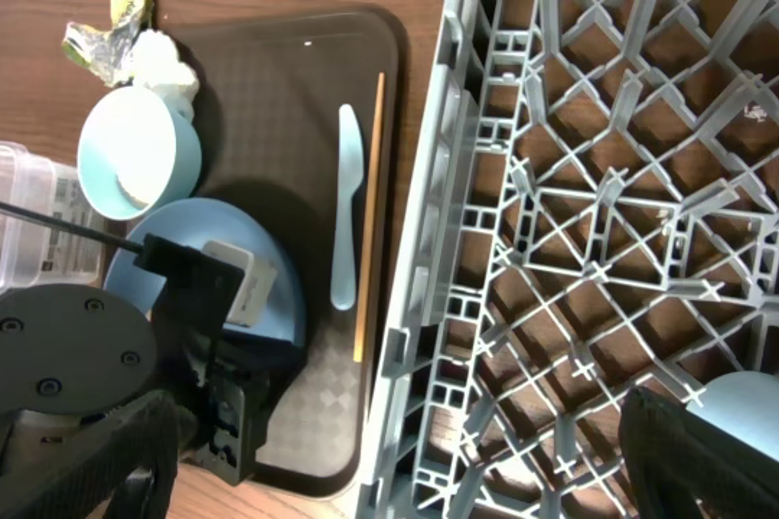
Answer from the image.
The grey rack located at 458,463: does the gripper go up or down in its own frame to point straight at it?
down
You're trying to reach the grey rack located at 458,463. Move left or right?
right
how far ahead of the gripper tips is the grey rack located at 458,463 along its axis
18.0cm
